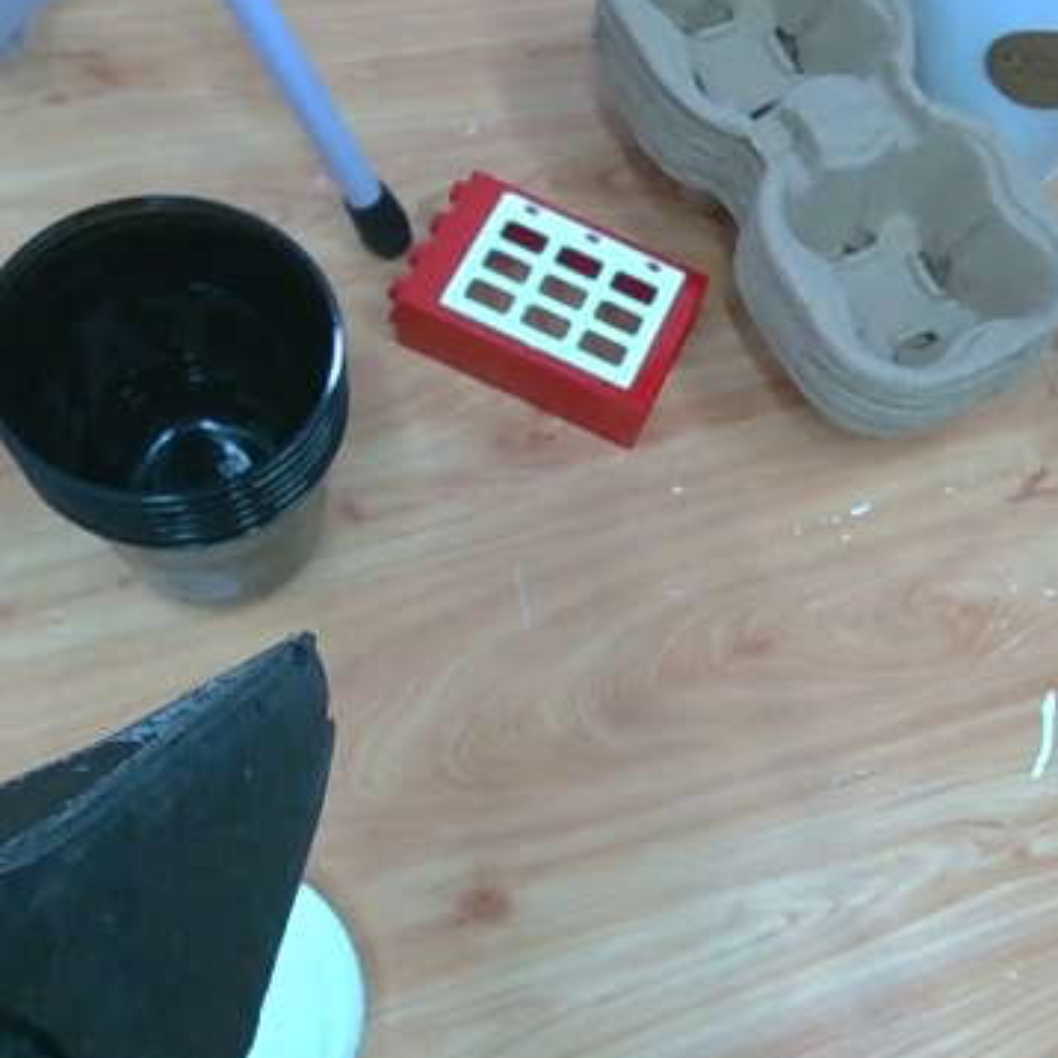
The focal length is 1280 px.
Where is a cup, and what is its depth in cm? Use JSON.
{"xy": [158, 332], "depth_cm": 36.9}
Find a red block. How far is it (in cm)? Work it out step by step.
Location: (533, 302)
Edge pixels: (421, 248), (673, 365)
Size in the image = sqrt((673 - 421)^2 + (365 - 248)^2) = 278 px
Physical size ≈ 9.8 cm
Distance = focal length * physical size / size in the image = 1280 * 9.8 / 278 = 45.1 cm
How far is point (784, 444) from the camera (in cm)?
49.0
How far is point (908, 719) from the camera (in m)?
0.458
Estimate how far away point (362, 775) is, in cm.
41.1
